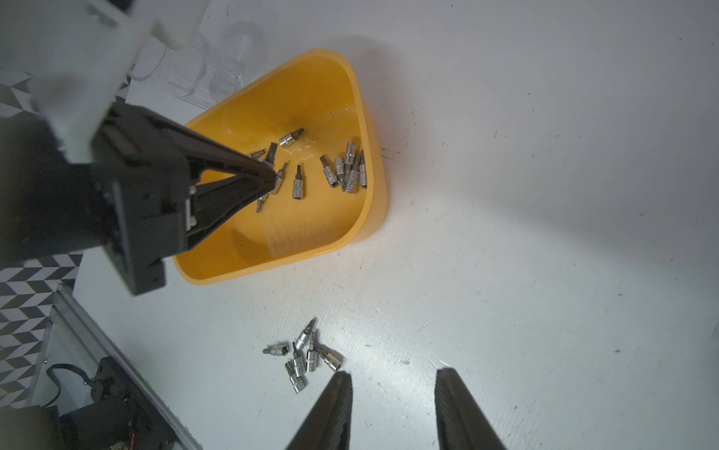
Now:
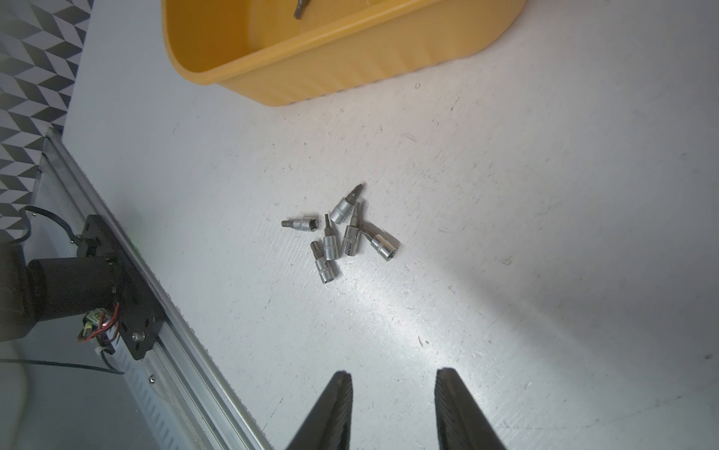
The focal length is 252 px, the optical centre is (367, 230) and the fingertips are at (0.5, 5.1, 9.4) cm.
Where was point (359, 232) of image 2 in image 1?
[316, 353]
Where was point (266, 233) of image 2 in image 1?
[252, 358]
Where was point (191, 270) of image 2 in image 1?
[196, 394]
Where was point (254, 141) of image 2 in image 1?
[237, 290]
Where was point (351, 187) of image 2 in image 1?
[307, 321]
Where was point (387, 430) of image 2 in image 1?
out of view
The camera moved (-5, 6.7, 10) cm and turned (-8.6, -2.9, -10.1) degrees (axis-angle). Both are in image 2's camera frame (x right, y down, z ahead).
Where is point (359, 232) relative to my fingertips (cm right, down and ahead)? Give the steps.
Same point in image 1: (316, 353)
Lens distortion: small, but non-square pixels can throw off triangulation
Depth by eye ≈ 18.1 cm
Right of the camera = (x - centre x) · depth / focal length = (359 - 367) · 18.1 / 252 = -0.6 cm
Down from the camera = (y - centre y) · depth / focal length = (232 - 230) · 18.1 / 252 = 0.1 cm
Offset = (right, down, depth) - fingertips = (-0.6, 0.1, 18.1) - (0.5, 5.1, 9.4) = (-1.1, -5.0, 8.7) cm
Between the fingers? no
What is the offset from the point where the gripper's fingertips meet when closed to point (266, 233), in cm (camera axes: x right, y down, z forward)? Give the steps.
Same point in image 1: (252, 358)
Lens distortion: small, but non-square pixels can throw off triangulation
Depth by eye ≈ 21.6 cm
Right of the camera = (x - centre x) · depth / focal length = (266 - 367) · 21.6 / 252 = -8.7 cm
Down from the camera = (y - centre y) · depth / focal length = (233 - 230) · 21.6 / 252 = 0.3 cm
Offset = (right, down, depth) - fingertips = (-8.7, 0.3, 21.6) - (0.5, 5.1, 9.4) = (-9.2, -4.8, 12.2) cm
Between the fingers? no
